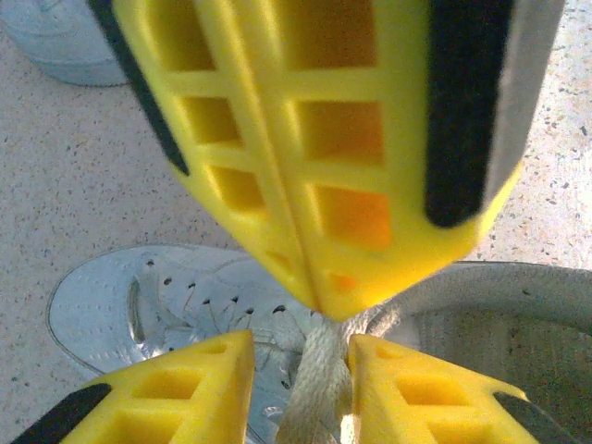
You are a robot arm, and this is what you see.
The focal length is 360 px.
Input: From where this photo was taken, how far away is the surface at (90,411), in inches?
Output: about 2.3in
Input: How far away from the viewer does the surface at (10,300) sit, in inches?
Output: about 10.2in
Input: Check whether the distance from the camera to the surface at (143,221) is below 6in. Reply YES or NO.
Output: NO
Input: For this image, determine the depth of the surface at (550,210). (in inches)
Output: about 7.5in
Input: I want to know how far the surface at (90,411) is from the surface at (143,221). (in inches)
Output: about 8.1in
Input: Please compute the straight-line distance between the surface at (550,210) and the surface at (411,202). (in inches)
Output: about 7.7in
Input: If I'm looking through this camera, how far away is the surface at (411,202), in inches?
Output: about 1.5in
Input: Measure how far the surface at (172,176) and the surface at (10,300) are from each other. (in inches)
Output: about 5.9in
